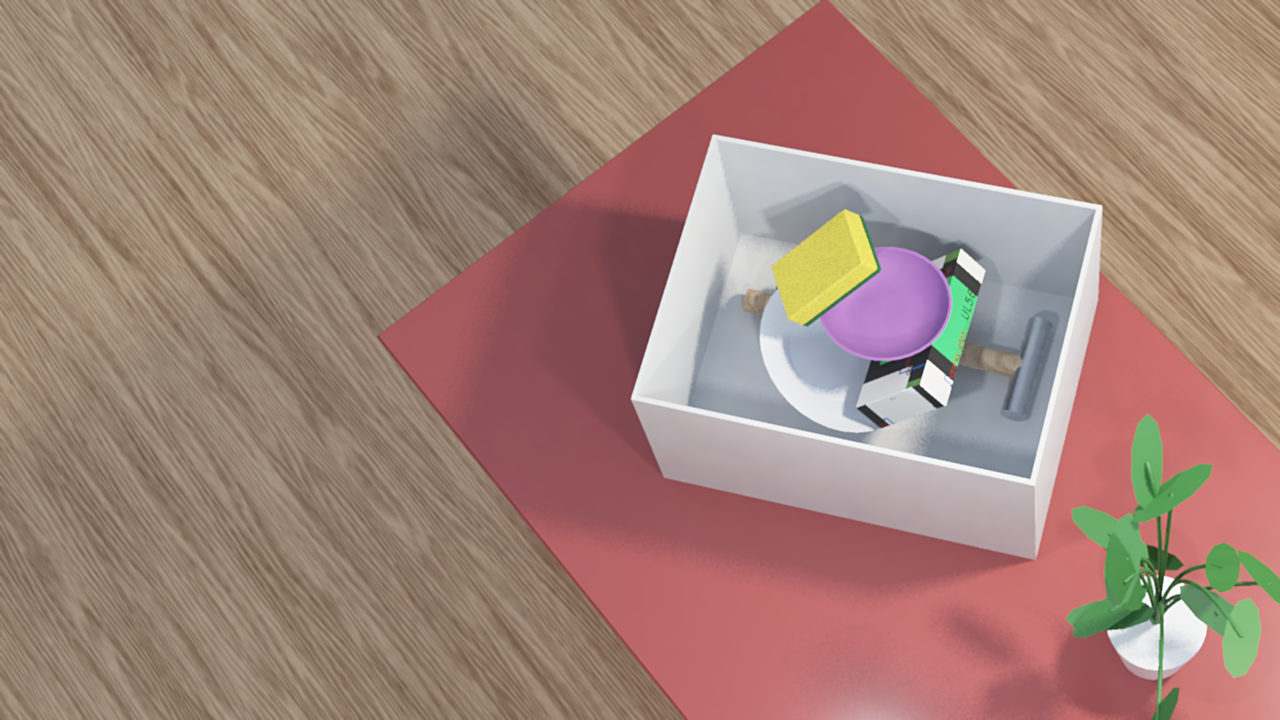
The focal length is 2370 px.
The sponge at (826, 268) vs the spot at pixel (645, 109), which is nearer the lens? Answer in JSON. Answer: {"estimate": "sponge at (826, 268)"}
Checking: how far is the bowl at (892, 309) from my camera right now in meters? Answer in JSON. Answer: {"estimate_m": 2.43}
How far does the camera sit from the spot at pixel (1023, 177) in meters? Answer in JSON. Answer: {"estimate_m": 3.42}
